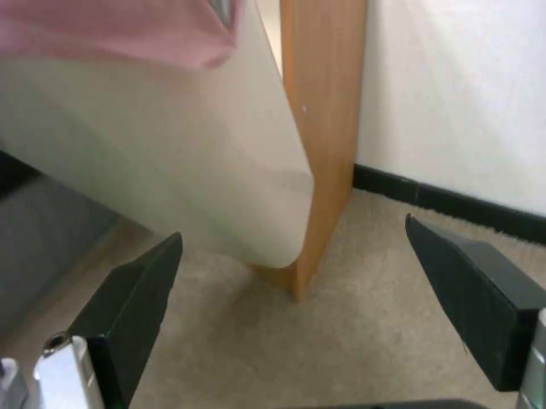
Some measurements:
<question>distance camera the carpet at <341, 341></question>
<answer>509 millimeters</answer>
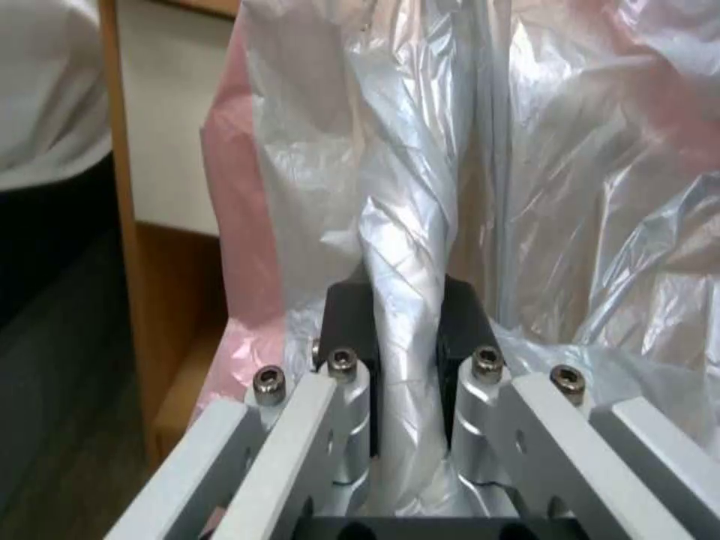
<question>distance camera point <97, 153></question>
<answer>406 millimeters</answer>
